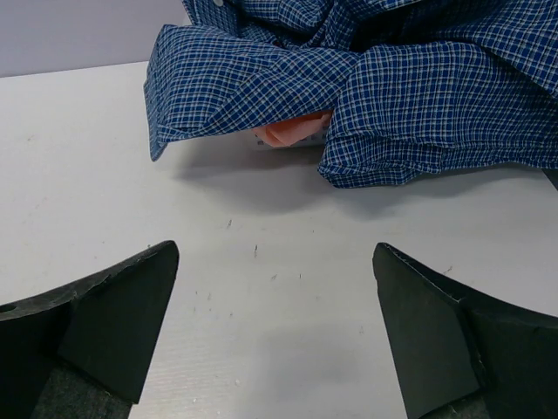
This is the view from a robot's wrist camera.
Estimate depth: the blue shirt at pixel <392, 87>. 22.7 cm
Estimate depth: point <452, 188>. 31.1 cm
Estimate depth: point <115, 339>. 9.8 cm
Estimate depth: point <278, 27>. 30.7 cm
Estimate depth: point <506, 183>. 31.0 cm
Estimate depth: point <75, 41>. 44.9 cm
